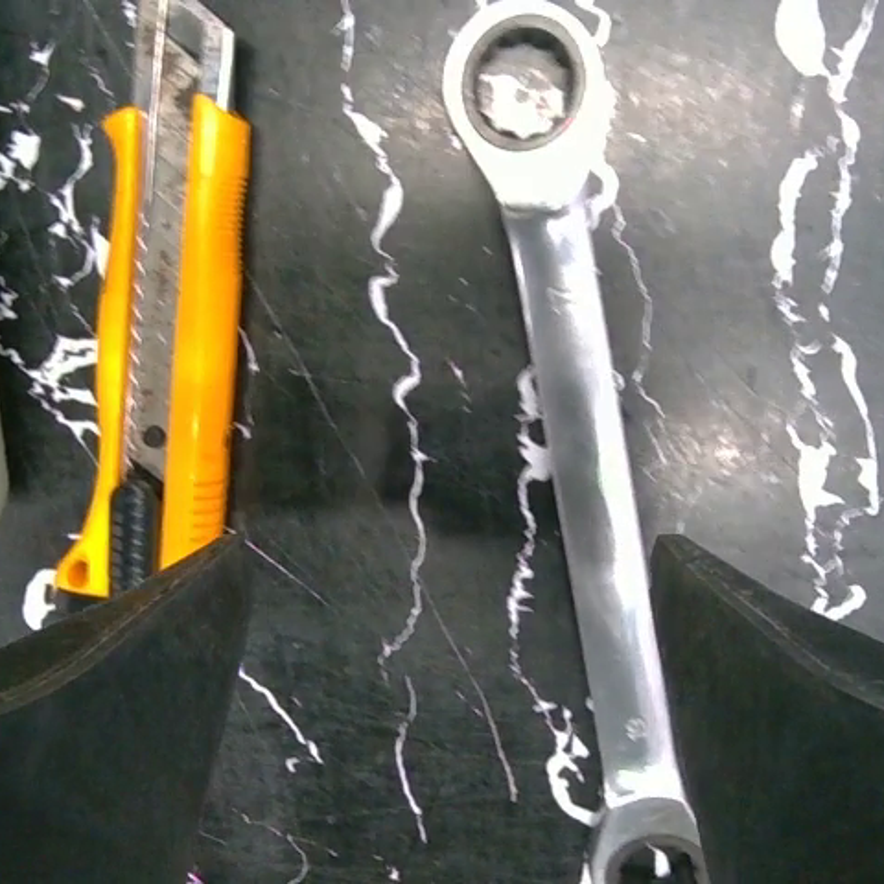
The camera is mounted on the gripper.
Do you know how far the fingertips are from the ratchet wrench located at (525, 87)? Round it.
approximately 0.10 m

